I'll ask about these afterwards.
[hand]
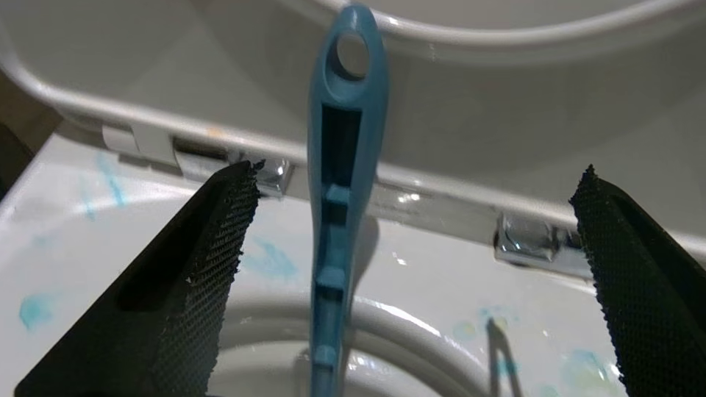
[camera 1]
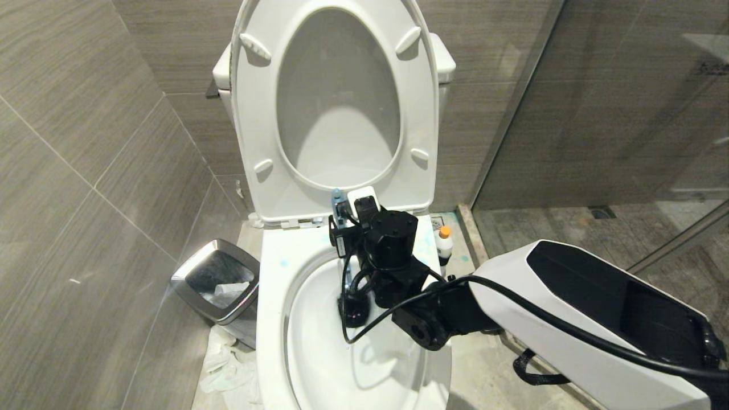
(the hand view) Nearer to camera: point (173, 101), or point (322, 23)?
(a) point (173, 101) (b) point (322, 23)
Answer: b
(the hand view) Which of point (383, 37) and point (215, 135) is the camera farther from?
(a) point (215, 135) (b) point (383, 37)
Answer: a
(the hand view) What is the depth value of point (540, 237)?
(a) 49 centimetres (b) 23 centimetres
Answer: b
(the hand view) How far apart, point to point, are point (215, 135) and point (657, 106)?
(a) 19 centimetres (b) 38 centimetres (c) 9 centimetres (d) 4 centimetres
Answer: a
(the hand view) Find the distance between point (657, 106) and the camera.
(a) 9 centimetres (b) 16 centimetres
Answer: b
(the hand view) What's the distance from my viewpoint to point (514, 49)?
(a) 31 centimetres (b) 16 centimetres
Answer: b
